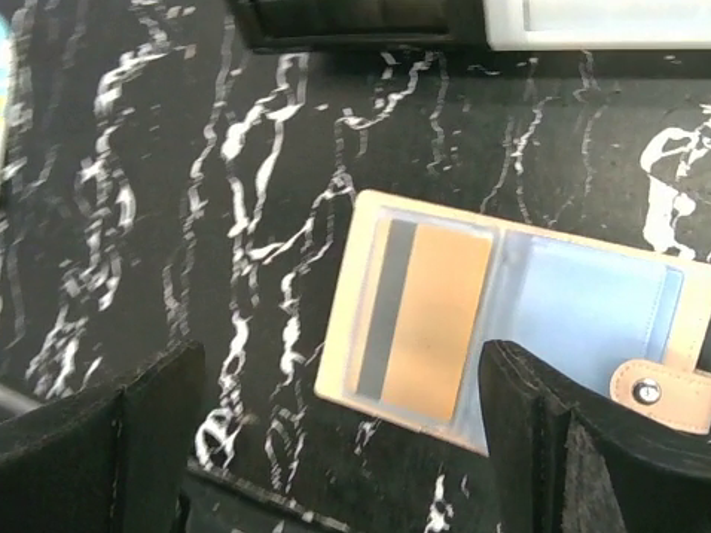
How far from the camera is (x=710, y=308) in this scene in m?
0.22

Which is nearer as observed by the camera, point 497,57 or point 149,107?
point 497,57

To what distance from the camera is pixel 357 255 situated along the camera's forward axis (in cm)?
28.5

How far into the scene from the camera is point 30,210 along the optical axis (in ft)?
1.33

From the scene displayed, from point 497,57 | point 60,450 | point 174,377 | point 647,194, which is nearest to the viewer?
point 60,450

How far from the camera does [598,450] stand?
7.4 cm

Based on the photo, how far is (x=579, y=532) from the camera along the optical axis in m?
0.08

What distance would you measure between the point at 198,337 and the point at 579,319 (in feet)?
0.68

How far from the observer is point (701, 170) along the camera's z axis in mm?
225

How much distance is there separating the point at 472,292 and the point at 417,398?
5.6cm

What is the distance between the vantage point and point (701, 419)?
205mm

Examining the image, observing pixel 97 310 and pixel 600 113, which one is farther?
pixel 97 310

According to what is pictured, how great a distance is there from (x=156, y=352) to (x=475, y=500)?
202 mm

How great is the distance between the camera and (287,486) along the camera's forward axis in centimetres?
30.8

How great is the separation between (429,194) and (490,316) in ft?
0.21

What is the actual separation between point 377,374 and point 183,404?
0.16m

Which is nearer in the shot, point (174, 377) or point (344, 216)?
point (174, 377)

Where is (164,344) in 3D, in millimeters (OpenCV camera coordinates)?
(-113, 46, 349)

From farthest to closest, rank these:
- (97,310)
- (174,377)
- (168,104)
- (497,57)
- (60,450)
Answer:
1. (97,310)
2. (168,104)
3. (497,57)
4. (174,377)
5. (60,450)

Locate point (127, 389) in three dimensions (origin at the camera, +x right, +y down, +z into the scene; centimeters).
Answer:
(-4.1, 2.2, 10.5)

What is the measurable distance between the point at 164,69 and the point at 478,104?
0.19 metres

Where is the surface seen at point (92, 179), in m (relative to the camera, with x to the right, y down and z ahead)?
(-0.167, -0.055, 0.378)

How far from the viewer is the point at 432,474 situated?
0.27m
